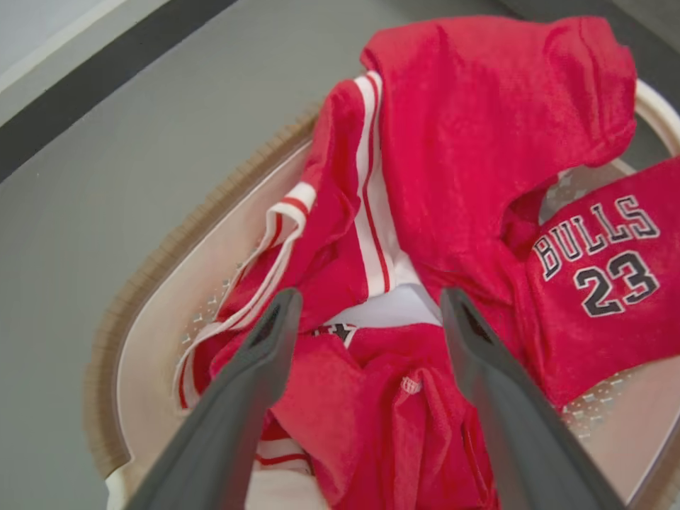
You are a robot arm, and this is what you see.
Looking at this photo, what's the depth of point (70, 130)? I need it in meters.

~0.38 m.

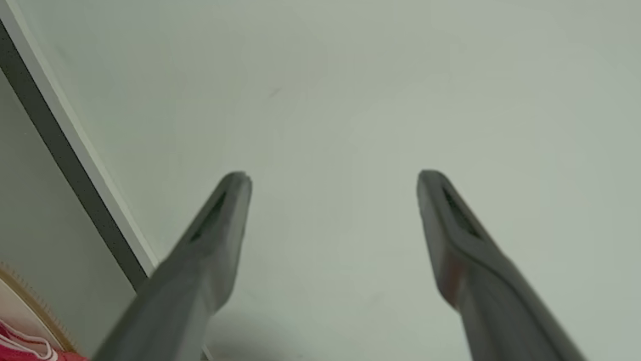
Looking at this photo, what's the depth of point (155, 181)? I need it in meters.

~0.68 m.

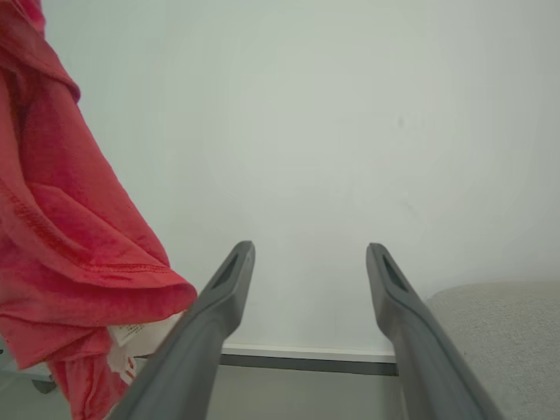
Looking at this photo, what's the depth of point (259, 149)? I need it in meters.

~0.59 m.

